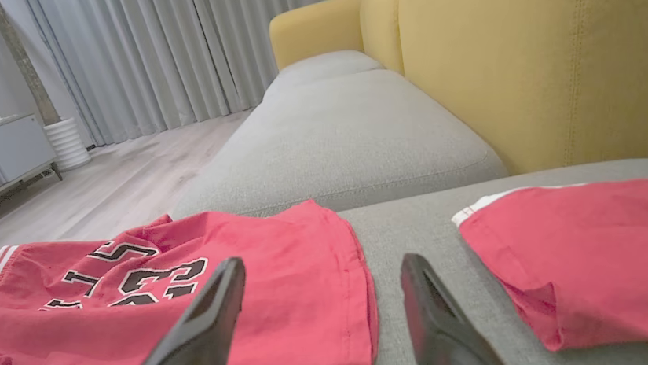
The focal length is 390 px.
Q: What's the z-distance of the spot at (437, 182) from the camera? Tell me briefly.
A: 22.4 inches from the camera.
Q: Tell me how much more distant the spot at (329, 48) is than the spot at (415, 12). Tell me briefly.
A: That's about 57.1 inches.
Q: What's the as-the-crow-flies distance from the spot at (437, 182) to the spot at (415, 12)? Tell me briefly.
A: About 32.1 inches apart.
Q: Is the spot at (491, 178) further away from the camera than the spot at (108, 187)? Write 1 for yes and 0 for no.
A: 0
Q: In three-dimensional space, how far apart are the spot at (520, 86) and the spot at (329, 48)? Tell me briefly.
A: Roughly 86.6 inches.
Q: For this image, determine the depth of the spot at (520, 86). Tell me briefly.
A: I'd say 23.6 inches.
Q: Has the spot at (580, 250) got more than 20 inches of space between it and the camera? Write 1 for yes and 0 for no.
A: 0
